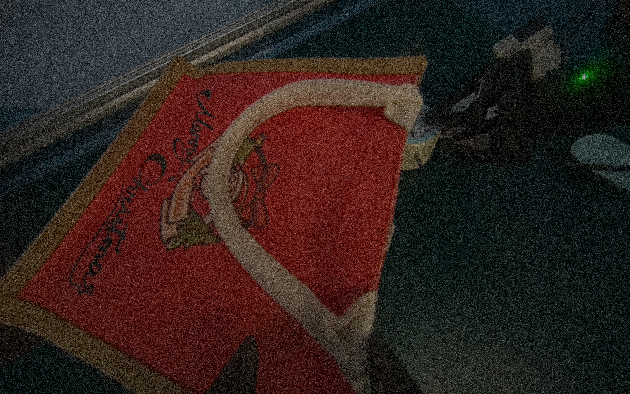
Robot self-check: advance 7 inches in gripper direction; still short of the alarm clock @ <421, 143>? yes
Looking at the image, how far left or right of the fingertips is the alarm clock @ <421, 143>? right: 5.7 inches
